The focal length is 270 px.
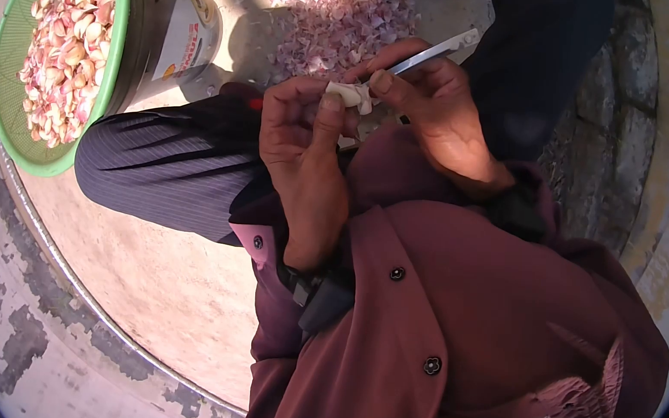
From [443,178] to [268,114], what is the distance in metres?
0.17

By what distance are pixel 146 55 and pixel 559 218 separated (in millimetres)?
589

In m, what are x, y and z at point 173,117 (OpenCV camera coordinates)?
(-0.196, -0.107, 0.264)

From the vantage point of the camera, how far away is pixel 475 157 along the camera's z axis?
0.19 m

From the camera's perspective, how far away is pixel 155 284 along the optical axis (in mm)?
1004

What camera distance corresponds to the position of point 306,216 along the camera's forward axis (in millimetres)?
200

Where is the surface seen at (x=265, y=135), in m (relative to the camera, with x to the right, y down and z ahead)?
(-0.053, -0.056, 0.193)

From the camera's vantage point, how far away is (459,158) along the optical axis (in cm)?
19.1

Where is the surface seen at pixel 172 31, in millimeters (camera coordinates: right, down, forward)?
(-268, -281, 295)

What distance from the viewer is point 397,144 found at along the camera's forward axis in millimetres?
290

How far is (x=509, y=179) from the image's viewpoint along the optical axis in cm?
20.8

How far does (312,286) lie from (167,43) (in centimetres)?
42.1

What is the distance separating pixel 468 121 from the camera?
180 millimetres

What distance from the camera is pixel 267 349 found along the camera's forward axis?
0.923 feet

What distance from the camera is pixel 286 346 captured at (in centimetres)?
26.9

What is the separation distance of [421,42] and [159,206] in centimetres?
29.3

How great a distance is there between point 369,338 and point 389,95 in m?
0.18
